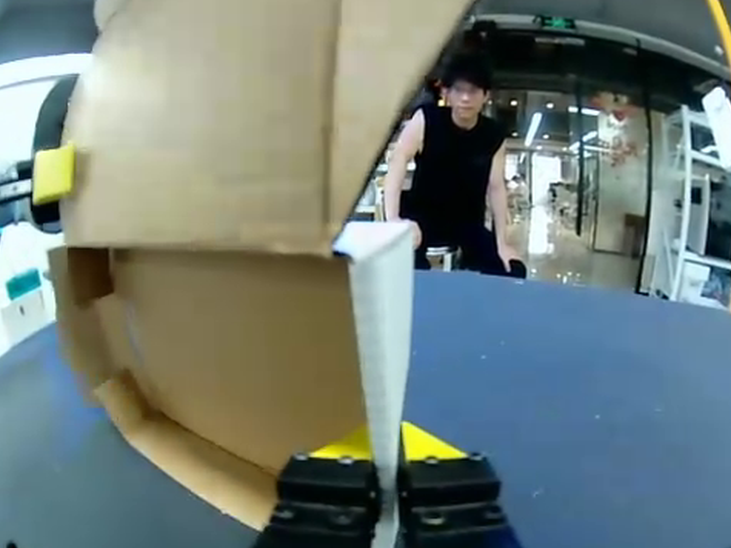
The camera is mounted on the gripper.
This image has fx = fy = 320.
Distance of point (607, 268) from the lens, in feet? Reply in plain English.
It's roughly 9.6 feet from the lens.
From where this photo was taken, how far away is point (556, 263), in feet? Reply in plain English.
Somewhere near 11.0 feet.
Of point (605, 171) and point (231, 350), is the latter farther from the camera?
nope
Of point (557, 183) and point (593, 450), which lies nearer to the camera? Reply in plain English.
The closer one is point (593, 450).
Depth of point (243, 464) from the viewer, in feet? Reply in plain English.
About 0.5 feet from the camera.
